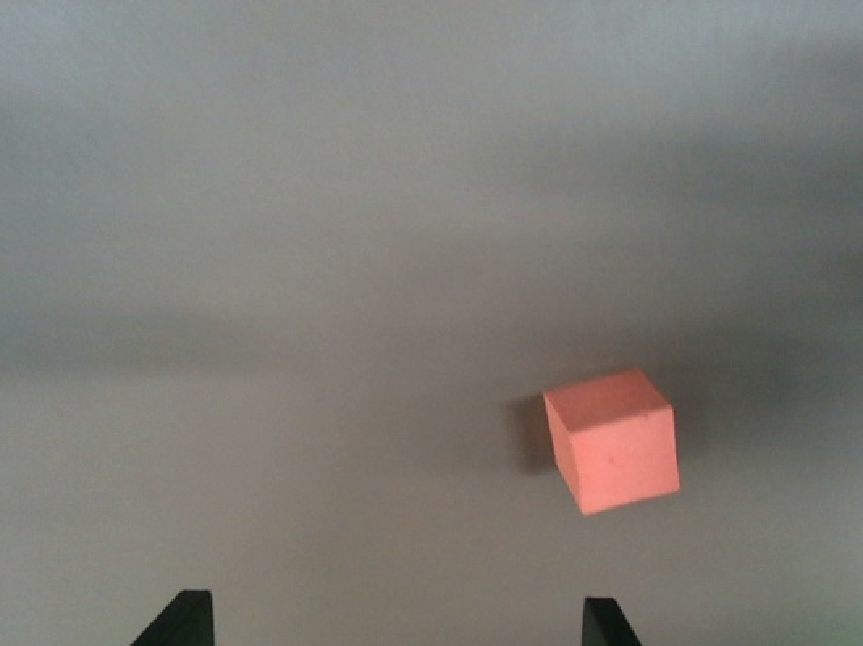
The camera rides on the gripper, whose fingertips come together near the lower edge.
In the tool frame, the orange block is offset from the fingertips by 0.11 meters to the right, 0.03 meters up and 0.19 meters forward.
